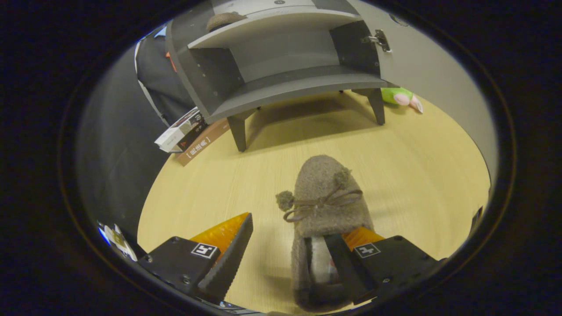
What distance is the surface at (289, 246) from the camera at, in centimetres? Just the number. 15.0
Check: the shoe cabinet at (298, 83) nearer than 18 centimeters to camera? No
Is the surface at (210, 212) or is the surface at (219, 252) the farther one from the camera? surface at (210, 212)
